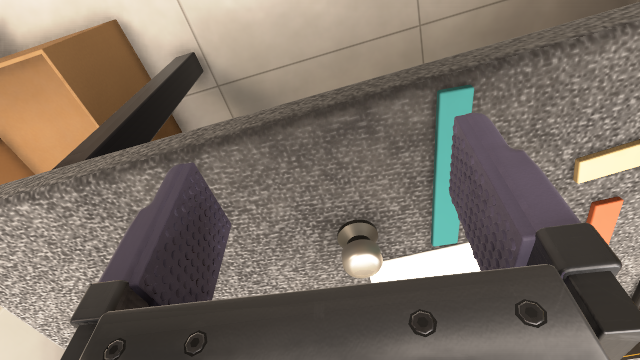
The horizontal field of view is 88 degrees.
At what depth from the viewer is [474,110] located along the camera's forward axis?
0.925 ft

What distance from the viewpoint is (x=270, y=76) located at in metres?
0.976

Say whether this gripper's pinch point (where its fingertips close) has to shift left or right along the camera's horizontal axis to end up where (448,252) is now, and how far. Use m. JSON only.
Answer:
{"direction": "right", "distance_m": 0.145}

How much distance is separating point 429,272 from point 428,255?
0.031 meters

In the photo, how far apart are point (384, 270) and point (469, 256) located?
0.100 m

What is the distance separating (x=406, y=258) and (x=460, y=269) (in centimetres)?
7.3

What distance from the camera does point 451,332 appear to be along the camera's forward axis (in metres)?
0.056

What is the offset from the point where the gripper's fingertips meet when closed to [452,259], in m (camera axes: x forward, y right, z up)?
(0.257, 0.153, -0.094)

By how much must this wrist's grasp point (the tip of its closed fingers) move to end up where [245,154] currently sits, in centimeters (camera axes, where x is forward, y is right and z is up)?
(16.5, -6.9, 2.2)

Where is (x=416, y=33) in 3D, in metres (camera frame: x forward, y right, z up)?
(0.925, 0.270, 0.409)

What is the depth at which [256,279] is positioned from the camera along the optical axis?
39.7 cm

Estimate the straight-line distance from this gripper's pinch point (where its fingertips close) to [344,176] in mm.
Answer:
185

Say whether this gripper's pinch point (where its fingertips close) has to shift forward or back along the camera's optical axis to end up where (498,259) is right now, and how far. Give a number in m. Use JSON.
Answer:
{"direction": "back", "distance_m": 0.042}

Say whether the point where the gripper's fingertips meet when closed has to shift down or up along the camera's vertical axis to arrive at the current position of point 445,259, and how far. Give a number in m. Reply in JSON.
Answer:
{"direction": "down", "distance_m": 0.094}

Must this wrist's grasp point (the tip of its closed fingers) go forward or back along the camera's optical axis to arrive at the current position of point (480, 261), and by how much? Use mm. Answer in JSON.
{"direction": "back", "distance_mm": 26}

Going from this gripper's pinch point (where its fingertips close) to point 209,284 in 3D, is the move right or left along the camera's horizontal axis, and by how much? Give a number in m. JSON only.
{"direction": "left", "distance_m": 0.043}

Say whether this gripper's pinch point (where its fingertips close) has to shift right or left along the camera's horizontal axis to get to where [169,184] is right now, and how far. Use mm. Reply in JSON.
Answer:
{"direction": "left", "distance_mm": 56}

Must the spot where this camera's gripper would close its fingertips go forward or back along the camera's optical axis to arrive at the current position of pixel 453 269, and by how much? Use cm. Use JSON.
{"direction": "forward", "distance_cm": 26.7}

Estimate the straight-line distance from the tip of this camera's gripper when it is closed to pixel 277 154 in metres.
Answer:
0.173

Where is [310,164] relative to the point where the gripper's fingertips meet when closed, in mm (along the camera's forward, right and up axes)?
(174, -11, 13)
